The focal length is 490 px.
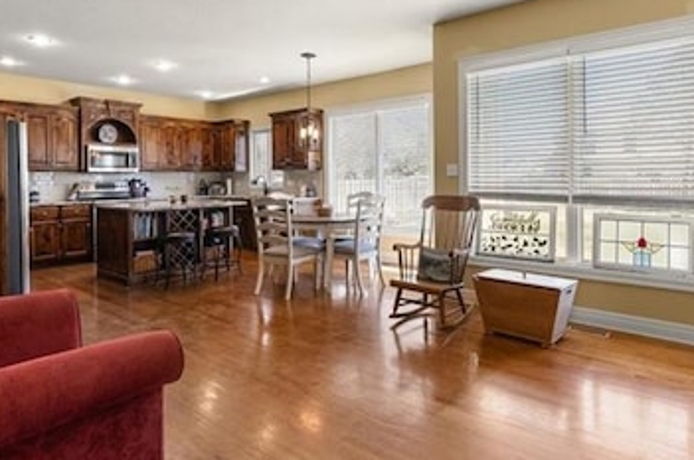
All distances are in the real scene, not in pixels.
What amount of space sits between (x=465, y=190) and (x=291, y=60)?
2.81 m

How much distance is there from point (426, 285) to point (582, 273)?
127 cm

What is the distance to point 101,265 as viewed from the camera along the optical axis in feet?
19.4

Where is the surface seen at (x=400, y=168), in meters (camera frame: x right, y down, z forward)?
(0.73, -0.87, 6.55)

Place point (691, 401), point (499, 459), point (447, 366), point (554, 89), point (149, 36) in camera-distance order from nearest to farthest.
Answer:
point (499, 459), point (691, 401), point (447, 366), point (554, 89), point (149, 36)

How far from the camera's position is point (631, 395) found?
2.71 metres

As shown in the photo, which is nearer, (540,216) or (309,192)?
(540,216)

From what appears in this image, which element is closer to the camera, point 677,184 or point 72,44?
point 677,184

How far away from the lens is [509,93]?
4121 mm

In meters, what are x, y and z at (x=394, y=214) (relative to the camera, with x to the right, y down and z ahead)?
(0.66, -0.26, 6.69)

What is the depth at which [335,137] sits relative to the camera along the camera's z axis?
7.34 metres

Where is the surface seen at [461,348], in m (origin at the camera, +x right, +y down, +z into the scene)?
(0.78, 0.78, 3.43)

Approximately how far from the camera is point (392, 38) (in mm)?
4943

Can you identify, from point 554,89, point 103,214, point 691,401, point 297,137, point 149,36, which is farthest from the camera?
point 297,137

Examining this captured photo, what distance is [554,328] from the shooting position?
11.2 ft

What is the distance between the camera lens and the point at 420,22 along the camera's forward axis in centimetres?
441

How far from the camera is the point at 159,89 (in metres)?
7.78

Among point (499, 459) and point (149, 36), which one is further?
point (149, 36)

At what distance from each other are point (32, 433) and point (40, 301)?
986mm

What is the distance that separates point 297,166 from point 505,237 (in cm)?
400

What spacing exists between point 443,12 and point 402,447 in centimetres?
350

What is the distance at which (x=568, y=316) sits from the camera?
3.75 meters

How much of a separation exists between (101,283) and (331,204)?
10.7ft
